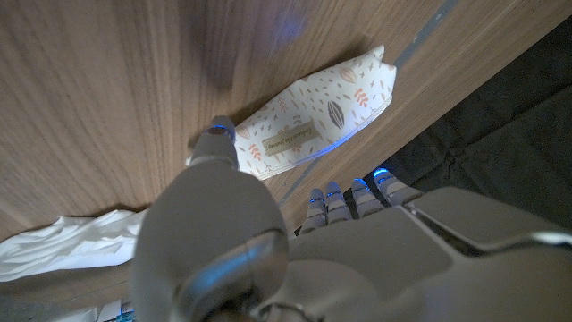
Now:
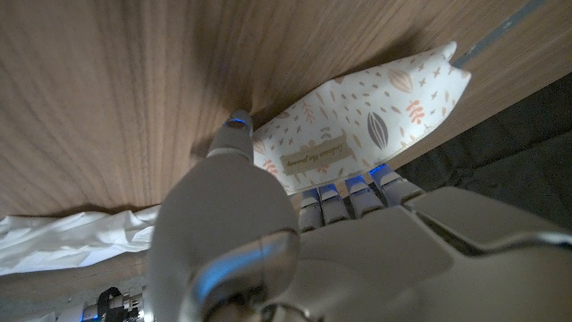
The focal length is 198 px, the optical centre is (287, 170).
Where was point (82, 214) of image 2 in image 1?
[115, 211]
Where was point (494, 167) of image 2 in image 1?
[483, 143]
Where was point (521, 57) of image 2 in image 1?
[469, 39]
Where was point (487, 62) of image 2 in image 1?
[437, 47]
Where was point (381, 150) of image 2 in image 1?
[340, 130]
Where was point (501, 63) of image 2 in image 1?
[452, 47]
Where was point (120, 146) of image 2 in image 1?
[141, 150]
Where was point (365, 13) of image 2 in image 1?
[309, 27]
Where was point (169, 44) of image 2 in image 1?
[170, 69]
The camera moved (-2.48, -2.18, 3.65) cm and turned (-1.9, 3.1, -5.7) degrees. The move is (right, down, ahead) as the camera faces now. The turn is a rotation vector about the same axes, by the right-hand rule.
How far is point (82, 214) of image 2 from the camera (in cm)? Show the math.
Same point in image 1: (115, 211)
Lens distortion: small
With the camera's turn undone = (115, 211) rotated by (1.9, -3.1, 5.7) degrees = (93, 188)
Parallax in y = 188 − 214 = -26 px
Pixels from centre = 188 − 170 = 18 px
Depth = (focal length × move down − pixels from centre × move ahead) / parallax = (198 × (-2.18) − 18 × 3.65) / (-26) = (-431.64 − 65.7) / (-26) = -497.34 / (-26) = 19.1 cm
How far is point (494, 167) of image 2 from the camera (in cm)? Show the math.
Same point in image 1: (483, 143)
Lens distortion: small
With the camera's turn undone = (483, 143) rotated by (1.9, -3.1, 5.7) degrees = (465, 156)
Parallax in x = 465 − 494 = -29 px
Pixels from centre = 465 − 287 = 178 px
Depth = (focal length × move right − pixels from centre × move ahead) / parallax = (198 × (-2.48) − 178 × 3.65) / (-29) = (-491.04 − 649.7) / (-29) = -1140.74 / (-29) = 39.3 cm
